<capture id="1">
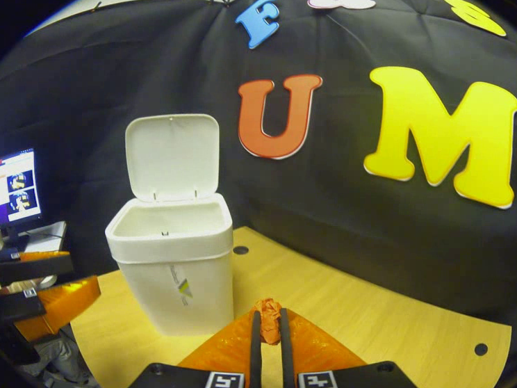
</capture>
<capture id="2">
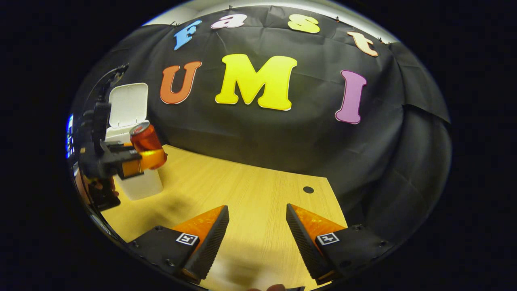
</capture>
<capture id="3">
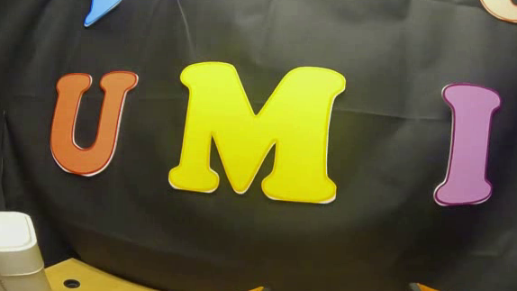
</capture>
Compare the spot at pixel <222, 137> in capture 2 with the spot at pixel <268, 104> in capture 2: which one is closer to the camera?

the spot at pixel <268, 104> in capture 2

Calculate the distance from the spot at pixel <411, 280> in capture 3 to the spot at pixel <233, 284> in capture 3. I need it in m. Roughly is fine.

0.39 m

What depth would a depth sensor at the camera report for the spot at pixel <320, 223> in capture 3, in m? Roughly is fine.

0.51 m

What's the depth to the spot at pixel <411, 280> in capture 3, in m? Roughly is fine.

0.49 m

